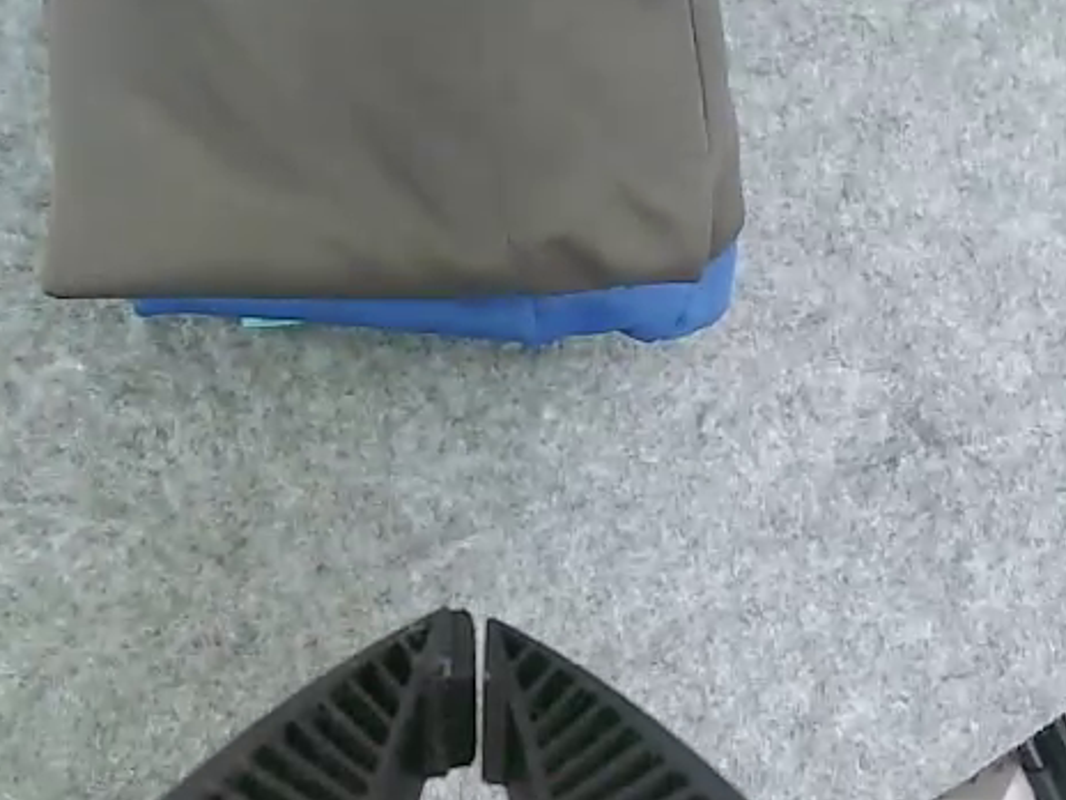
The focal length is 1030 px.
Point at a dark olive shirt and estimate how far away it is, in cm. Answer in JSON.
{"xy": [380, 104], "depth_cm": 22.5}
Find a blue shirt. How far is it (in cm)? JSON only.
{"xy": [485, 318], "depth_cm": 25.2}
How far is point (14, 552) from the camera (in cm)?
24.2
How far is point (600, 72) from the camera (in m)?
0.227
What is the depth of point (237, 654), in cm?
25.6
